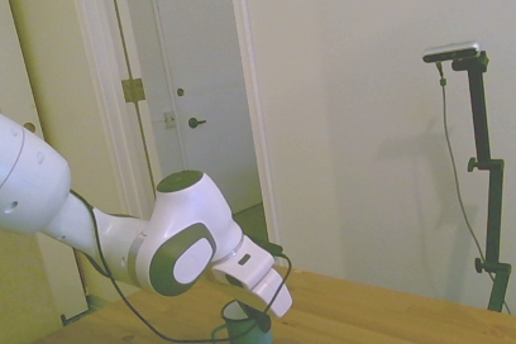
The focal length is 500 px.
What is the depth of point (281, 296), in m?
0.765
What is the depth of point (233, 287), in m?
0.821
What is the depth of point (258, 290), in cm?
74.2
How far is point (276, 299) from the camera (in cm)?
75.8
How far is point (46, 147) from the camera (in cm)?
51.9
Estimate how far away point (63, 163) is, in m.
0.535
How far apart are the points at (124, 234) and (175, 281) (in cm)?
10.8
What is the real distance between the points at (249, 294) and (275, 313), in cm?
5.3
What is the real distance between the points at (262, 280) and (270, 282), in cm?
1.2
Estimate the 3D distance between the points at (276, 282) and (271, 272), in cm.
1.7
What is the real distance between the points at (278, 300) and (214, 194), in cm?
19.2
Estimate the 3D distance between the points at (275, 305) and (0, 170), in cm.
42.6
